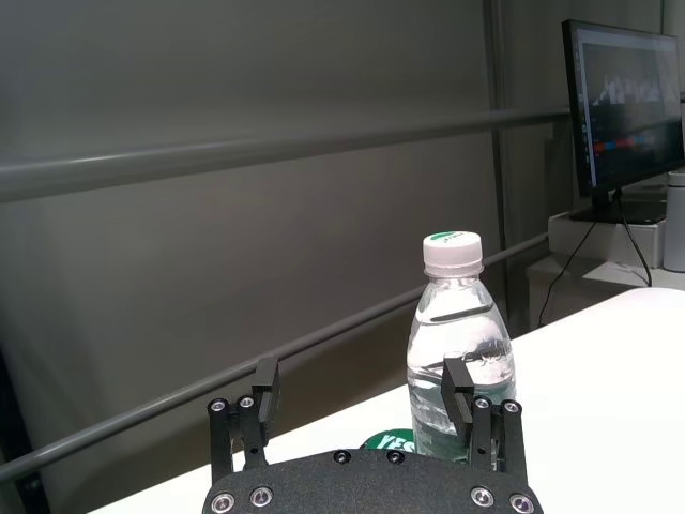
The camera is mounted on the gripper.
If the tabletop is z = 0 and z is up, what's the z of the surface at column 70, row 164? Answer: 30.4 centimetres
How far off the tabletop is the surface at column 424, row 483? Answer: 20.0 centimetres
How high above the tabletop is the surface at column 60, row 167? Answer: 30.2 centimetres
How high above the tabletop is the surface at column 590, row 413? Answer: 0.0 centimetres
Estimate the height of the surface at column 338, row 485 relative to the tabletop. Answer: 20.3 centimetres
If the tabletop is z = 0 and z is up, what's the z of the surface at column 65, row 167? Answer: 30.2 centimetres
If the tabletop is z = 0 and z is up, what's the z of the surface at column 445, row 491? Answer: 19.9 centimetres
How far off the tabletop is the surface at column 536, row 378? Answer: 0.0 centimetres
